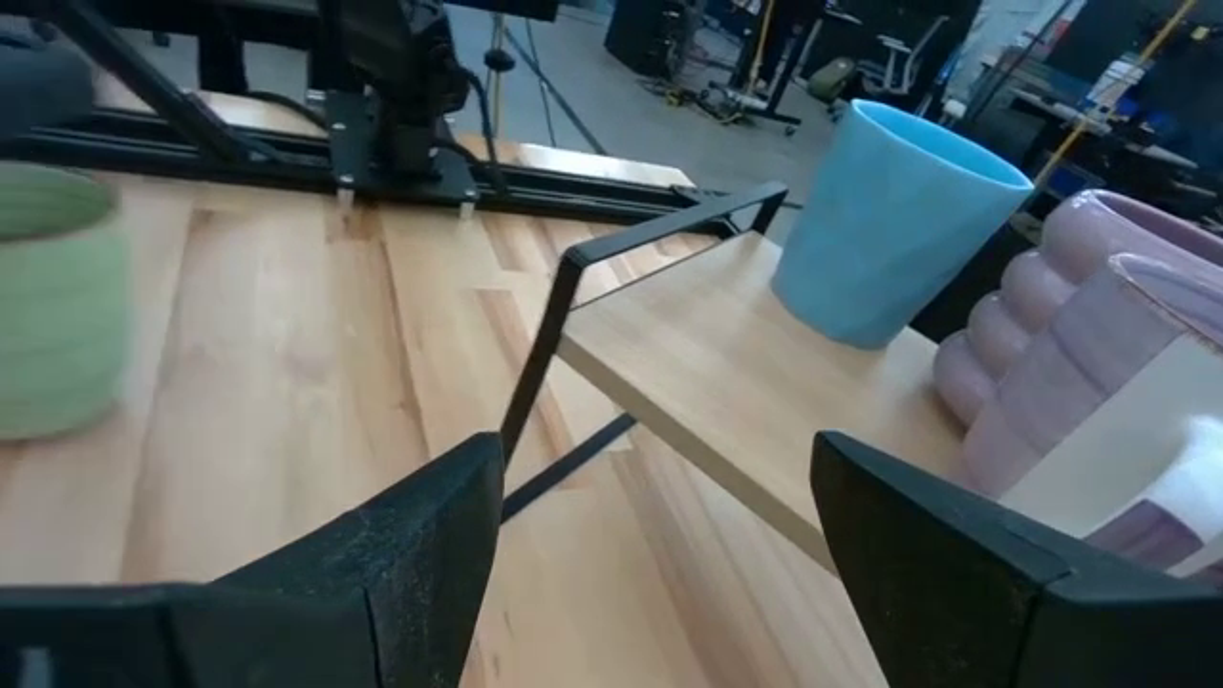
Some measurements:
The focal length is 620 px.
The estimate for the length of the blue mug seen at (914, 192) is 4.7 in.
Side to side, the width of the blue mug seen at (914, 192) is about 3.0 in.
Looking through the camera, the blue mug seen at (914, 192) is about 10.3 in away.
